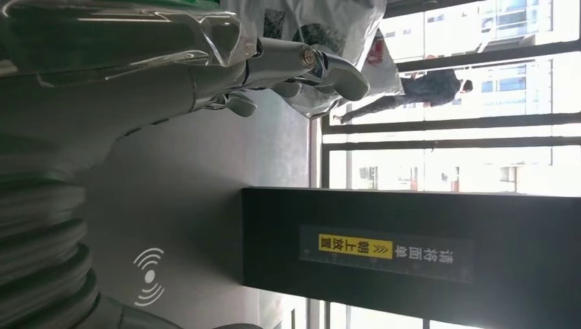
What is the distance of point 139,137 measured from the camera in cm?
27.8

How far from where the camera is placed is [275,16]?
0.231 metres
